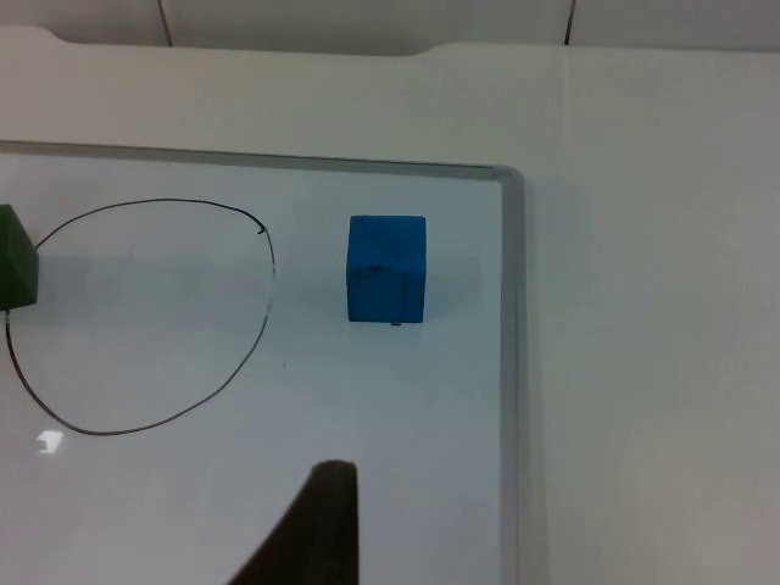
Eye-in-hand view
[request] Which side of the blue cube at [385, 255] would I tap, left or right as seen in the image, to move it farther from the green cube at [22, 291]?
[reply] left
[request] Which way, right or left in the camera's view, would the green cube at [22, 291] move if kicked on the side turned toward the blue cube at [385, 255]?
[reply] left
